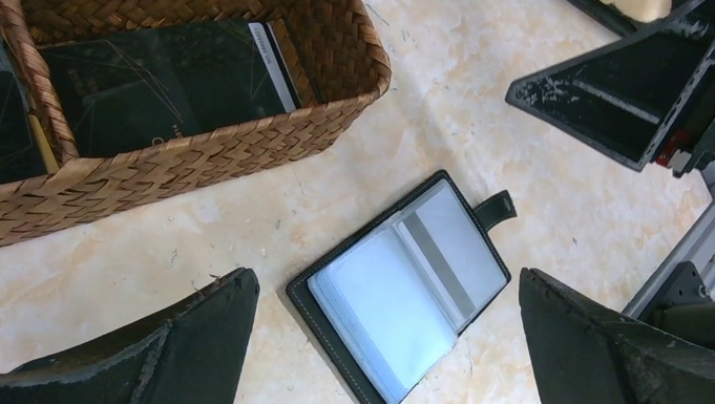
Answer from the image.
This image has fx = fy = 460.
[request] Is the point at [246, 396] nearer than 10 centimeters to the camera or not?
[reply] Nope.
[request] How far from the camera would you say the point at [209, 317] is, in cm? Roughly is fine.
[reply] Approximately 11 centimeters.
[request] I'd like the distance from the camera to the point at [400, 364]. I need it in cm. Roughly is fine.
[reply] Approximately 28 centimeters.
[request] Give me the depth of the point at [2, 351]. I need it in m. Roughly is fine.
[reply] Approximately 0.21 meters.
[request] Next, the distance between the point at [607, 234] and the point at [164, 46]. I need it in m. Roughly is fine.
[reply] Approximately 0.41 meters.
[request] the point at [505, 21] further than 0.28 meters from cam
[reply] Yep.
